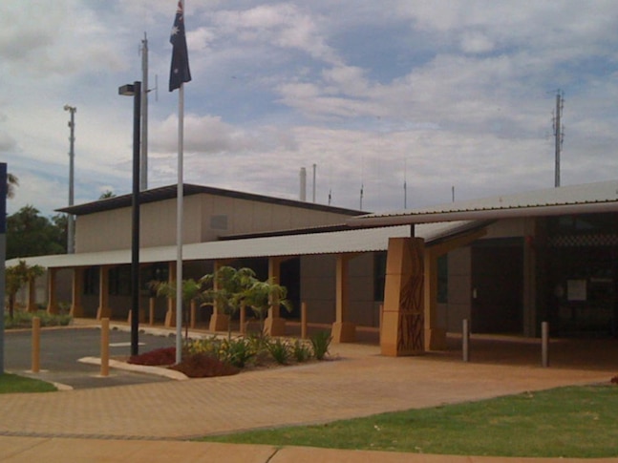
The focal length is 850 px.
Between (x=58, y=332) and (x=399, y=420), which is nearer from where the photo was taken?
(x=399, y=420)

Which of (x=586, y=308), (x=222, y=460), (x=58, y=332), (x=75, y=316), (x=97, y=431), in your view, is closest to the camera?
(x=222, y=460)

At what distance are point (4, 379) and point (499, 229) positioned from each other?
16.3 meters

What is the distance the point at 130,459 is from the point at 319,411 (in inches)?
148

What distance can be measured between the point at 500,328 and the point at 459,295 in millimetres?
1675

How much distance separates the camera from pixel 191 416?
37.0 ft

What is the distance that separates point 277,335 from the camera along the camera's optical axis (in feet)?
87.5

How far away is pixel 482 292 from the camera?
2698 cm

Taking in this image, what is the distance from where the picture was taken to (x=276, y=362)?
1805 cm

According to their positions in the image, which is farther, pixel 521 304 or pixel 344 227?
pixel 344 227

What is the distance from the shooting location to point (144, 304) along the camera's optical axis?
133ft

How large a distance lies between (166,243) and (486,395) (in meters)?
28.8

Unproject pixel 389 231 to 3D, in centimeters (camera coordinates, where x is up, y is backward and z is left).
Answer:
(0, -2465, -233)

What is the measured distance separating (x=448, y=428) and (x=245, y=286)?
10.6m

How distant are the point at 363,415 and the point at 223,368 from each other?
234 inches

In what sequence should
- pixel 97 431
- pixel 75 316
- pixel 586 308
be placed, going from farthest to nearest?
pixel 75 316
pixel 586 308
pixel 97 431

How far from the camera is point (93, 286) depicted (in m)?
47.5

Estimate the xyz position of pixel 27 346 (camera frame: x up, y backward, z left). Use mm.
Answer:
(-3384, -25111, 8317)

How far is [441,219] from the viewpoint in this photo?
18255mm

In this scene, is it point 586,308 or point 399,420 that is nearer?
point 399,420

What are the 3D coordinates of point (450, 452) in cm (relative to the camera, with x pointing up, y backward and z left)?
(-222, -850, -142)

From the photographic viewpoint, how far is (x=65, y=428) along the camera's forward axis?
33.8 ft

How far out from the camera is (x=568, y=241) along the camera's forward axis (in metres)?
25.1
